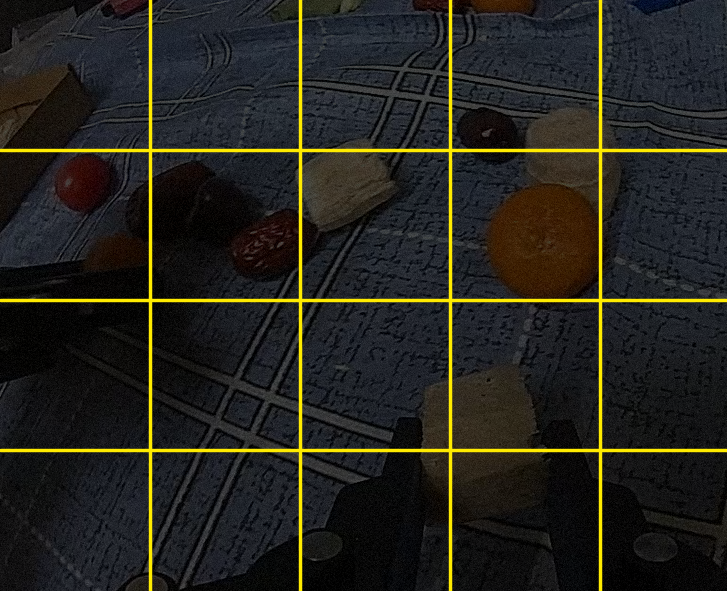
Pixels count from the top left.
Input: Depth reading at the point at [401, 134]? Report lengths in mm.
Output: 237 millimetres
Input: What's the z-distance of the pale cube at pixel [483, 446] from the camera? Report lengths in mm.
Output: 102 millimetres
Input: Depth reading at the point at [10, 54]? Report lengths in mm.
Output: 789 millimetres
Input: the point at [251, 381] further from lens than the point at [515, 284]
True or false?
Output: true
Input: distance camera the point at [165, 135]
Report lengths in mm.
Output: 287 millimetres
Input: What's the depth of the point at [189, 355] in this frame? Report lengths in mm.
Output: 204 millimetres
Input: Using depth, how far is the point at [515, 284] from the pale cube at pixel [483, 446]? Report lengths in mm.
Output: 67 millimetres
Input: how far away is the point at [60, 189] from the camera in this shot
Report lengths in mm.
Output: 277 millimetres
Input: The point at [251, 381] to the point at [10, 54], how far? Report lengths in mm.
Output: 938 millimetres
